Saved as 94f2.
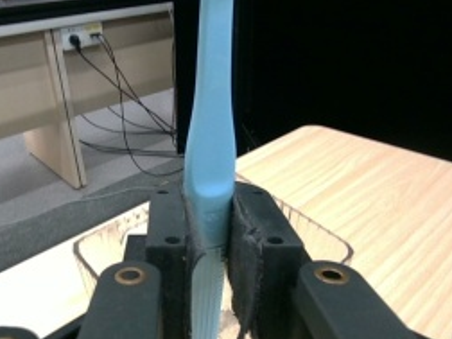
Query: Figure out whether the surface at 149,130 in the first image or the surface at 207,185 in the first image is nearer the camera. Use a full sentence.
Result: Comparing the surface at 207,185 in the first image and the surface at 149,130 in the first image, the smaller distance from the camera belongs to the surface at 207,185 in the first image.
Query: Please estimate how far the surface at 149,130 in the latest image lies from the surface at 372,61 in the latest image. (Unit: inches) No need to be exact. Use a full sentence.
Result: The surface at 149,130 in the latest image and the surface at 372,61 in the latest image are 46 inches apart.
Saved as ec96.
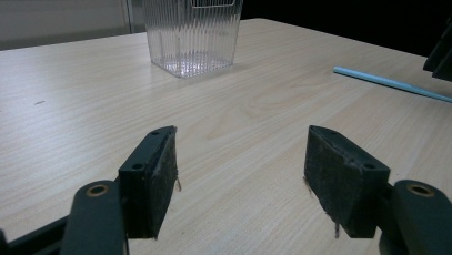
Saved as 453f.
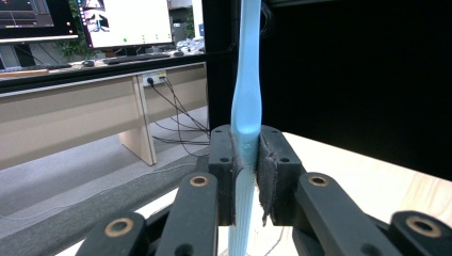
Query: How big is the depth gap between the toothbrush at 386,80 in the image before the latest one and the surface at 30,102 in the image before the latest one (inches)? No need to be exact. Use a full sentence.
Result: The range offset of the toothbrush at 386,80 in the image before the latest one beyond the surface at 30,102 in the image before the latest one is 5 inches.
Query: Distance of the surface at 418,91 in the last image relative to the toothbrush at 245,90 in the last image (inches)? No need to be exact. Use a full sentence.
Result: The real-world distance between the toothbrush at 245,90 in the last image and the surface at 418,91 in the last image is approximately 34 inches.
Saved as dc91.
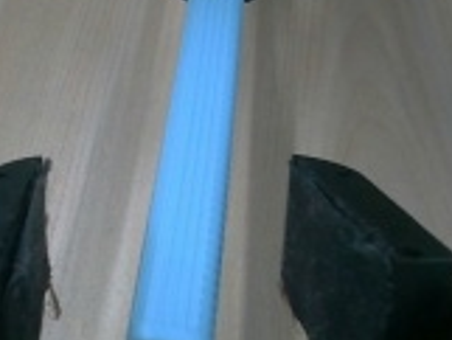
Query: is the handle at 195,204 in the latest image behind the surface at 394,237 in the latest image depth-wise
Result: yes
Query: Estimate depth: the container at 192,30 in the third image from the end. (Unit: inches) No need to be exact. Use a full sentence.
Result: The camera sees the container at 192,30 in the third image from the end at a depth of 11 inches.
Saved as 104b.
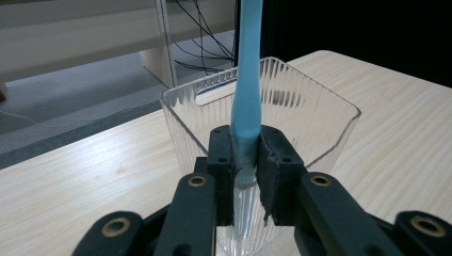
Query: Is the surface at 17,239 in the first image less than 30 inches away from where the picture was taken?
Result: no
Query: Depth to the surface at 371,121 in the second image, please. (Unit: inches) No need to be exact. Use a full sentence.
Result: The photo places the surface at 371,121 in the second image at a depth of 10 inches.
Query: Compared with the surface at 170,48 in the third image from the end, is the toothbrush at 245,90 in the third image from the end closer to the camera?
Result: yes
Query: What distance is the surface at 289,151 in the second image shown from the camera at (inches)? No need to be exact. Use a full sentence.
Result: Relative to the camera, the surface at 289,151 in the second image shown sits at a depth of 8 inches.
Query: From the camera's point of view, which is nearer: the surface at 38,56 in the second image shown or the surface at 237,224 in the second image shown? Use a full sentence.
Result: In the depth comparison of the surface at 38,56 in the second image shown and the surface at 237,224 in the second image shown, the closer one is the surface at 237,224 in the second image shown.
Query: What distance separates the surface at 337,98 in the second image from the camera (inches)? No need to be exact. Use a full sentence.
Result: Looking through the camera, the surface at 337,98 in the second image is about 12 inches away.
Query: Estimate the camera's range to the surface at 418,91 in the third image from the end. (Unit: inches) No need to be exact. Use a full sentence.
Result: The depth of the surface at 418,91 in the third image from the end is 28 inches.
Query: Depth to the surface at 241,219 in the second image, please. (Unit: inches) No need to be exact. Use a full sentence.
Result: Seen from the camera, the surface at 241,219 in the second image lies at a depth of 5 inches.
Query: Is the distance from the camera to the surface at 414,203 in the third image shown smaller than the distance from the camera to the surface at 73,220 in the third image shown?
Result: yes
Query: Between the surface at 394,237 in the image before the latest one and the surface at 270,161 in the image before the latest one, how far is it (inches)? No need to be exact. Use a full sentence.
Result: Measured point to point, the surface at 270,161 in the image before the latest one and the surface at 394,237 in the image before the latest one are 4 inches apart.
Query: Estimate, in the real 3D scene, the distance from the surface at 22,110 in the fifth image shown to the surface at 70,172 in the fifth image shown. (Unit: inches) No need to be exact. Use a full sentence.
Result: The actual distance between the surface at 22,110 in the fifth image shown and the surface at 70,172 in the fifth image shown is close to 60 inches.
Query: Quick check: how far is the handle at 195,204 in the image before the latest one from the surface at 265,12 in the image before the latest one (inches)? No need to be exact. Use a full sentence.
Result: Taking depth into account, the handle at 195,204 in the image before the latest one and the surface at 265,12 in the image before the latest one are 5 inches apart.
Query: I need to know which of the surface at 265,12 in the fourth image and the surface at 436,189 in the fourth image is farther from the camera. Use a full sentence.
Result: For the surface at 265,12 in the fourth image versus the surface at 436,189 in the fourth image, the deeper object is the surface at 265,12 in the fourth image.
